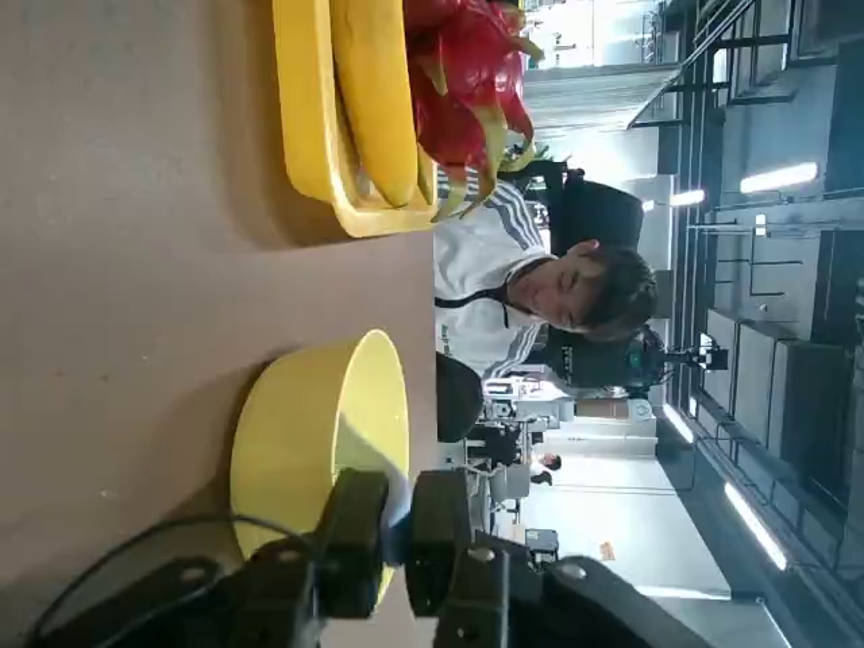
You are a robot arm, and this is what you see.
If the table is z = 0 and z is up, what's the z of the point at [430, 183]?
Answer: Its height is 4.4 cm.
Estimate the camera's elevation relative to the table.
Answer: The camera is at 11.5 cm.
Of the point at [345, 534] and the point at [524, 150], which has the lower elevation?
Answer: The point at [345, 534] is lower.
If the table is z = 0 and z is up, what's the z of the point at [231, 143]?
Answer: Its height is 0.0 cm.
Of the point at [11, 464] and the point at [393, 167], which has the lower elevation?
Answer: It's the point at [11, 464].
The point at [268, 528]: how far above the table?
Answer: It's 2.2 cm up.
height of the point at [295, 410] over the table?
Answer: It's 3.0 cm up.
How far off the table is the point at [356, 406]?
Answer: It's 2.4 cm up.
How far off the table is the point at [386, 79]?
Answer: Its height is 3.5 cm.
